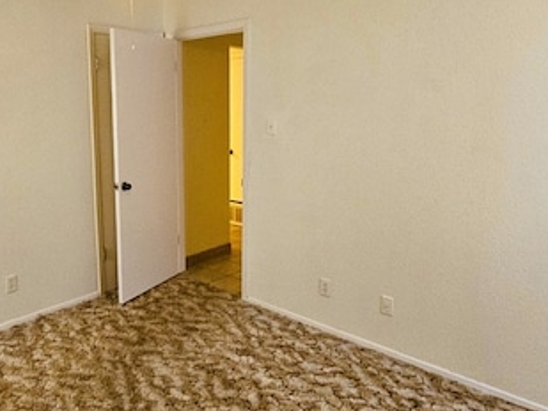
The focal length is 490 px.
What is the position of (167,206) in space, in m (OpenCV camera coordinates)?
(-0.89, 0.00, 3.91)

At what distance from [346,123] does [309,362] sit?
1414 millimetres

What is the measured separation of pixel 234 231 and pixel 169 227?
2.00 m

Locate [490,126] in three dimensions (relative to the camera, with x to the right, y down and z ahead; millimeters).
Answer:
(1012, -393, 2582)

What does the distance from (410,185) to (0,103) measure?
2.50 metres

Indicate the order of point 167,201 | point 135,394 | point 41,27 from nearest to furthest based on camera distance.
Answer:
point 135,394
point 41,27
point 167,201

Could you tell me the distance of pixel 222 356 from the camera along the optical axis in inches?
114

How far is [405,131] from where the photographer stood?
9.29 feet

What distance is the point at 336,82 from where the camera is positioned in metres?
3.03

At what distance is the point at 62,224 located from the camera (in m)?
3.27

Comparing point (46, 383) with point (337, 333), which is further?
point (337, 333)

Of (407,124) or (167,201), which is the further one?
(167,201)

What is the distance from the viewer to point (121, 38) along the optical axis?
3.15m

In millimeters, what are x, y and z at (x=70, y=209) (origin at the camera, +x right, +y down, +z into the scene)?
(-1479, 34, 3309)

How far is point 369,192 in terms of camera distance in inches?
118

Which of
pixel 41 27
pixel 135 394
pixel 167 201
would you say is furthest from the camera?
pixel 167 201

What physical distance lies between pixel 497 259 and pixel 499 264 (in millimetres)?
26

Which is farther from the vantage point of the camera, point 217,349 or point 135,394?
point 217,349

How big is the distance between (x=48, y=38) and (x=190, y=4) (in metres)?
1.14

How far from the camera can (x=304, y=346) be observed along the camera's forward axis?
311cm

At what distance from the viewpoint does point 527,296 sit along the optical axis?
2.61 metres

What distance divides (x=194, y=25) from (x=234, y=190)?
3.28 metres

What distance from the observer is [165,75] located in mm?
3677
